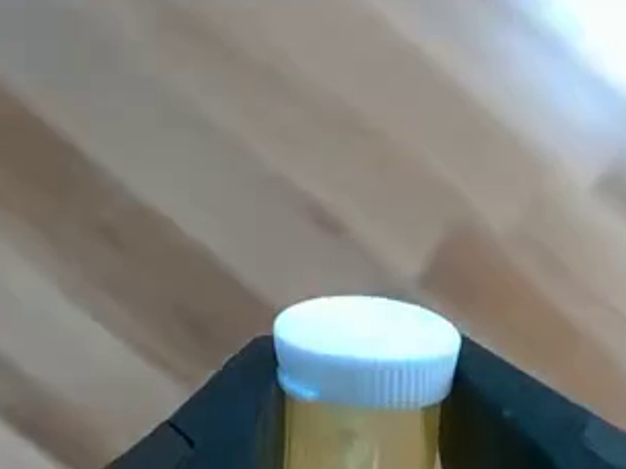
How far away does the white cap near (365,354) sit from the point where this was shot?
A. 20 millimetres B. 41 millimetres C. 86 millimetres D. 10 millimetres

C.

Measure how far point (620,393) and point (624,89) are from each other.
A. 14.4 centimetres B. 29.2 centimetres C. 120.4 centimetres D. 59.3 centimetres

A.

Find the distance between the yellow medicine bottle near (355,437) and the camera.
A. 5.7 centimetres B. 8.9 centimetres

B.

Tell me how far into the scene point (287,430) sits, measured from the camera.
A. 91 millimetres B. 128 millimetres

A.

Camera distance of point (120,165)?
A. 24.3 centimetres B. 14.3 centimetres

A.

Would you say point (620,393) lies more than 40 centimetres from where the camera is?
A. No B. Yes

A.

